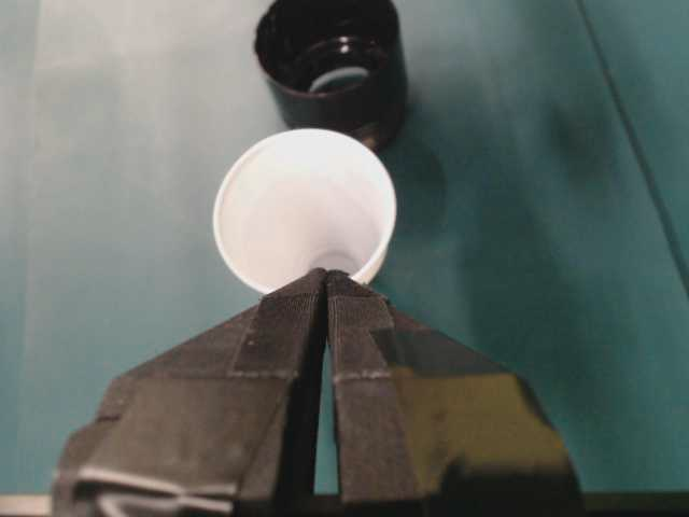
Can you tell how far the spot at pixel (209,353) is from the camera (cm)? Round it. 8 cm, roughly.
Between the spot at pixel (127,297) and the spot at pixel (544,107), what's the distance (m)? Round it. Roughly 0.25 m in a straight line.
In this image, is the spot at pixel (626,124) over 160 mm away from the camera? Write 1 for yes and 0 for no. 1
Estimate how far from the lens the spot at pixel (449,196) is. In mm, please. Maybe 356 mm.
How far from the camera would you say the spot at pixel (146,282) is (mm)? I'd estimate 362 mm.
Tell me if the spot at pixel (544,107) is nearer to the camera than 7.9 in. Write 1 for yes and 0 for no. 0
